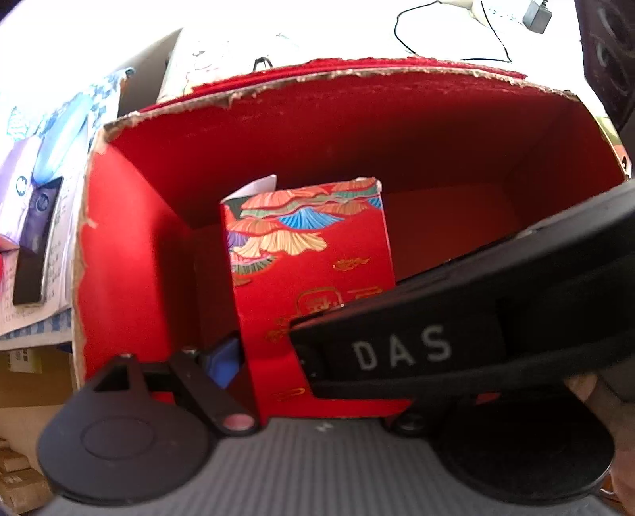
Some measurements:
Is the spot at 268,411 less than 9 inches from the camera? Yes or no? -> Yes
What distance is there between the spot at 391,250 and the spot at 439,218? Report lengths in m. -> Around 0.052 metres
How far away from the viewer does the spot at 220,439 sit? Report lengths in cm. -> Around 6.0 centimetres
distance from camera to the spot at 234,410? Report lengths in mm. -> Around 67 millimetres
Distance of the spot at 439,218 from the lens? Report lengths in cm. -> Around 22.7 centimetres
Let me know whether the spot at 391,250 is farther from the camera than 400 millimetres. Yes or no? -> No
